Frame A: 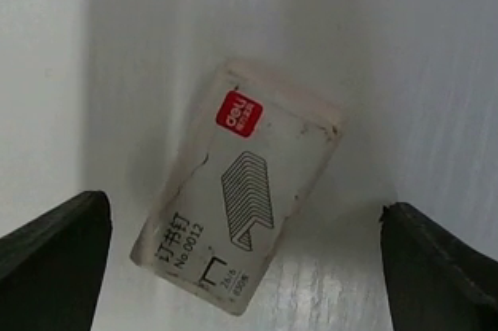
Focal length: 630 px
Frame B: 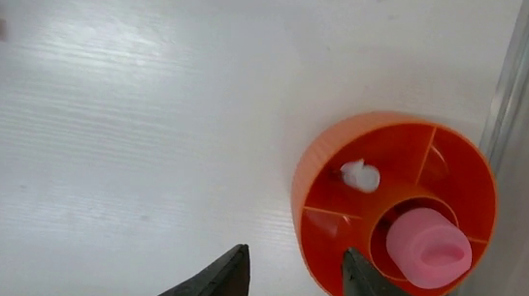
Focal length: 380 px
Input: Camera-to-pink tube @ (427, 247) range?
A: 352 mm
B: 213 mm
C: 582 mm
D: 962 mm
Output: B
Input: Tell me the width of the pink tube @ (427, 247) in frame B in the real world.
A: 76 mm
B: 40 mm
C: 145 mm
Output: B
